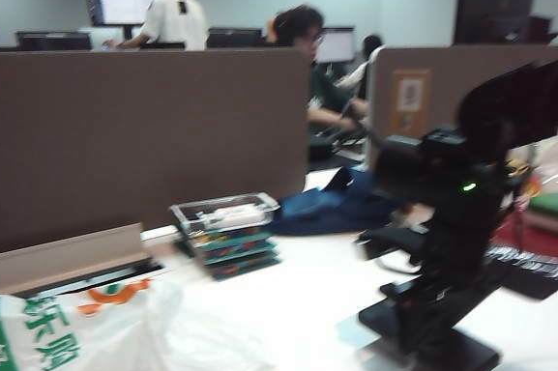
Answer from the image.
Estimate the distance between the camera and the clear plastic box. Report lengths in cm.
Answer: 78.4
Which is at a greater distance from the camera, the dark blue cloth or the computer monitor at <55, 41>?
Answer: computer monitor
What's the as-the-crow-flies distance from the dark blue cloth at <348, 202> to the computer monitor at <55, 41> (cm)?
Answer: 377.6
